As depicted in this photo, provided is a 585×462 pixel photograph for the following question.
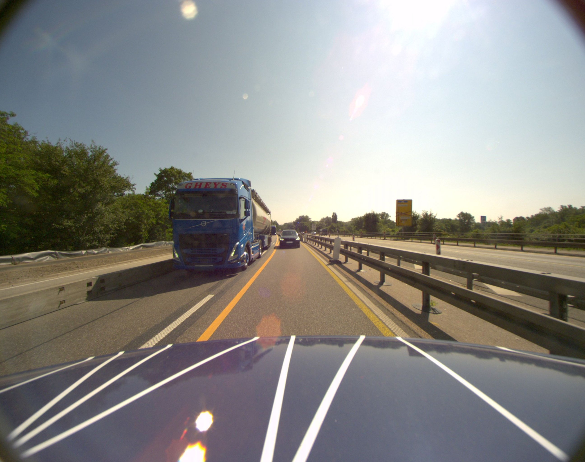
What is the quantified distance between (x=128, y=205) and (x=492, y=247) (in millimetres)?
34900

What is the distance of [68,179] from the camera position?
42.7 feet

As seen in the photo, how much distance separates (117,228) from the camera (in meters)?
18.2

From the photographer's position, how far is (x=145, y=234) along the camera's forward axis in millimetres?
22433

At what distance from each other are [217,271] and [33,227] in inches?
664

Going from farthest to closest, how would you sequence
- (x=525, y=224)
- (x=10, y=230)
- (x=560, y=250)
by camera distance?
1. (x=525, y=224)
2. (x=560, y=250)
3. (x=10, y=230)

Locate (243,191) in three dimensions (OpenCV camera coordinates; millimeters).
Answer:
(-2023, -1670, 8241)

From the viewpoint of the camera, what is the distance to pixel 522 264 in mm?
10583

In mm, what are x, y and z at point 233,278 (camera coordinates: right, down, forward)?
(-2237, 1643, 7568)

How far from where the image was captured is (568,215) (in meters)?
68.1

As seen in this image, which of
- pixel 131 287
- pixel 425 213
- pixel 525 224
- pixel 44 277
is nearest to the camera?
pixel 131 287

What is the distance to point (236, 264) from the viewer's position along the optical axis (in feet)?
23.8

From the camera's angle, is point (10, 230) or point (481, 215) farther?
point (481, 215)

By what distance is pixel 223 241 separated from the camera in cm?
706

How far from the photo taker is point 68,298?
14.8ft

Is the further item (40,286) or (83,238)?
(83,238)

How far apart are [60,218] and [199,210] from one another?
44.6 feet

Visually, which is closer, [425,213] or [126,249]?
[126,249]

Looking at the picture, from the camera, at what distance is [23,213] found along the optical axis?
13.8 meters

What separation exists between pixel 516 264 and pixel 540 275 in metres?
2.72

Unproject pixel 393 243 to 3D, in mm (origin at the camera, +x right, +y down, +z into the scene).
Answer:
(12446, 1254, 25553)

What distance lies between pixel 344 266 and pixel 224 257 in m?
5.19

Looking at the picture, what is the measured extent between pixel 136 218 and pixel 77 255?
6964 millimetres
